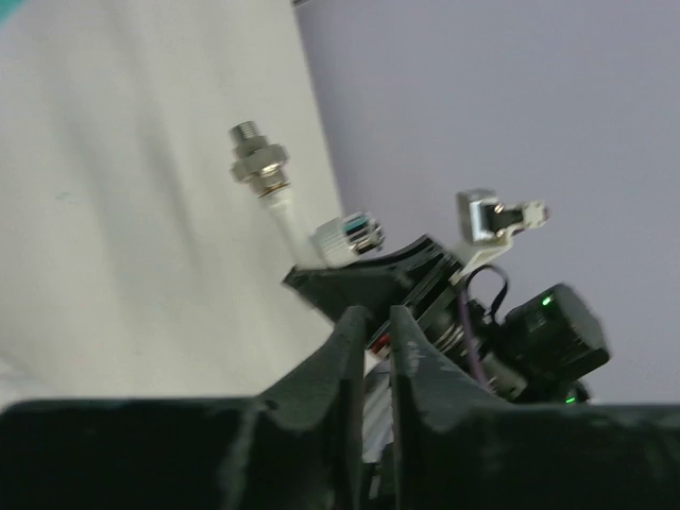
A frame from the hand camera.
Input: I need to know: is the surface at (x=490, y=360) nearer the camera than the surface at (x=415, y=88) is?
A: Yes B: No
Output: A
Input: Is the surface at (x=4, y=220) at less than 51 centimeters from the camera?
A: No B: Yes
Output: B
Input: Determine whether the surface at (x=455, y=326) or the surface at (x=539, y=255) is closer to the camera.
A: the surface at (x=539, y=255) B: the surface at (x=455, y=326)
Output: B
Input: What's the camera depth reading for the surface at (x=343, y=117)?
A: 49.5 centimeters B: 85.1 centimeters
Output: B
Input: Find the real distance, not the image one, between the surface at (x=343, y=117) and the surface at (x=455, y=326).
A: 60.0 centimeters B: 129.8 centimeters C: 280.8 centimeters
Output: A
